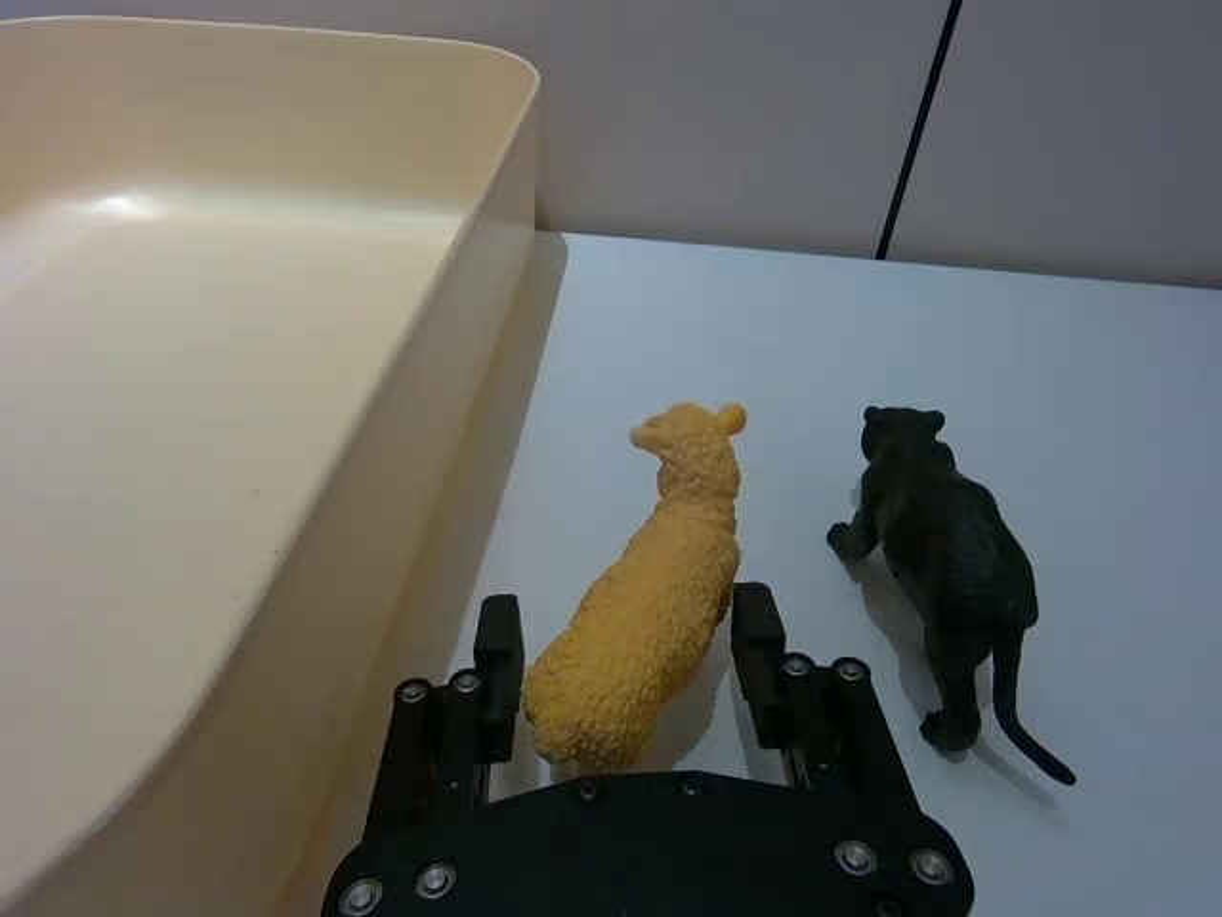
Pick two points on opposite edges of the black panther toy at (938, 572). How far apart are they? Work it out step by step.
Actual size ≈ 9.8 cm
Edges: (863, 418), (1031, 761)
Size in pixels = √((1031 - 863)² + (761 - 418)²) = 382 px
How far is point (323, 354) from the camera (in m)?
0.291
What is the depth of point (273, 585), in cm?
11.9
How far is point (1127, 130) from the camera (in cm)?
30.6
